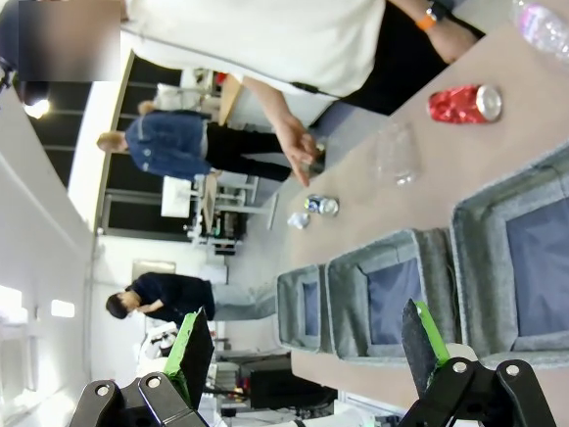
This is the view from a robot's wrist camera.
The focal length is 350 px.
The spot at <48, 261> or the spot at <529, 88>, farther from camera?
The spot at <48, 261> is further.
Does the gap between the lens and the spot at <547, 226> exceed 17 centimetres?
yes
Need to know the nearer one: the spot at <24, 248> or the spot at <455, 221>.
The spot at <455, 221> is closer.
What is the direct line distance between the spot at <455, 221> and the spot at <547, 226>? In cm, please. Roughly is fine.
The distance is about 13 centimetres.
